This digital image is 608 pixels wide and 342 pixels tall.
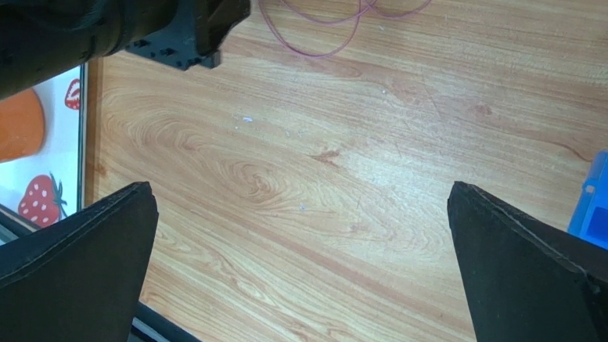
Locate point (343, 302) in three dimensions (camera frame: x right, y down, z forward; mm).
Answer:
(29, 94, 372)

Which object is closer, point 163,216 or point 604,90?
point 604,90

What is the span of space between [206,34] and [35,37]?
0.097 meters

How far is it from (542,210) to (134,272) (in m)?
0.235

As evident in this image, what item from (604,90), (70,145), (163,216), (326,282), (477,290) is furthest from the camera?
(70,145)

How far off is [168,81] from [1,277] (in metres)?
0.368

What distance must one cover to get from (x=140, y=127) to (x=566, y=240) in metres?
0.416

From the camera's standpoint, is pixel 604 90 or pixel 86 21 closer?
pixel 86 21

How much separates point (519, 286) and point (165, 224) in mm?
401

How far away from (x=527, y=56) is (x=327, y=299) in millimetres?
216

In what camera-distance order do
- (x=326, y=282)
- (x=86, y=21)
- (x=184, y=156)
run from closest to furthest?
(x=86, y=21)
(x=326, y=282)
(x=184, y=156)

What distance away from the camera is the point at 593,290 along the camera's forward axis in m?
0.076

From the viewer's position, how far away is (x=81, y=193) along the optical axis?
1.654 ft

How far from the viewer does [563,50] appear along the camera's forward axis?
0.866 ft

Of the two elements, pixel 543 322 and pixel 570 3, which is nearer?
pixel 543 322

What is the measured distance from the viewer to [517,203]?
29.2 centimetres

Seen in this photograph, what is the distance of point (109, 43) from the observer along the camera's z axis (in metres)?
0.224

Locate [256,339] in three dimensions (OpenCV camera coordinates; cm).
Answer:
(-4.0, 13.8, 42.6)

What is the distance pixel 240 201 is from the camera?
40.8cm

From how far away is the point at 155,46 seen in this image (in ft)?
0.921

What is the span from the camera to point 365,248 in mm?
353

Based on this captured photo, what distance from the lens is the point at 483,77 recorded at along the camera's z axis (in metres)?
0.289

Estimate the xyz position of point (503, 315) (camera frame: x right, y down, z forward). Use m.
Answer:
(0.043, 0.031, 0.111)
